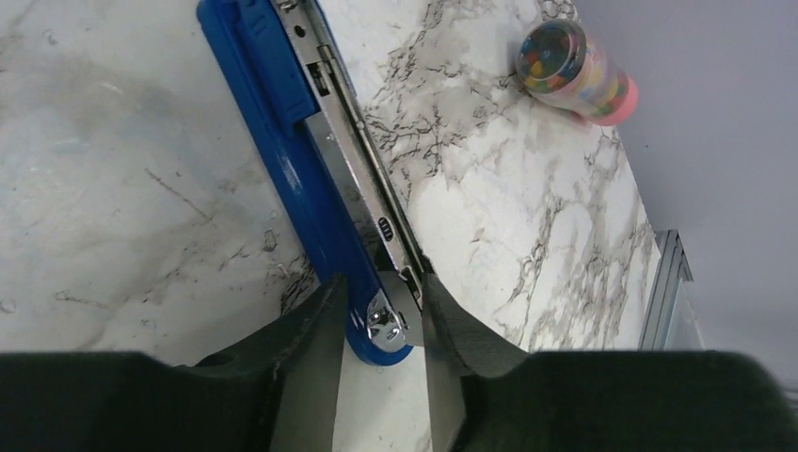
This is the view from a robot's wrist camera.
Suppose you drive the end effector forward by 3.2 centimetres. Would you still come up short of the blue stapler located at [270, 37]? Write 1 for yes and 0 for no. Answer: 1
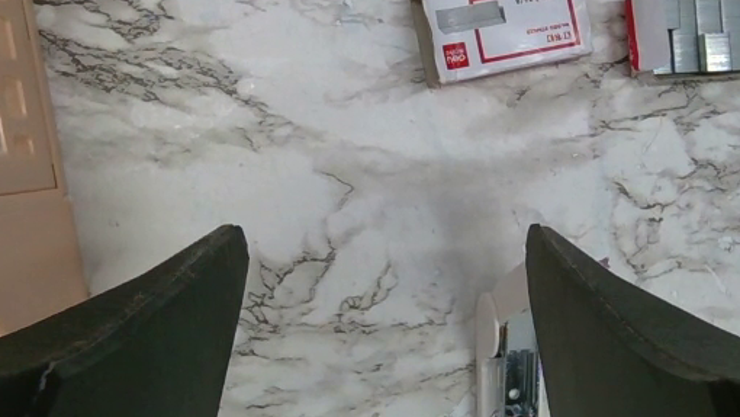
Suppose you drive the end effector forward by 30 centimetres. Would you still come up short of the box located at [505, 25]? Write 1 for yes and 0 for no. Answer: 0
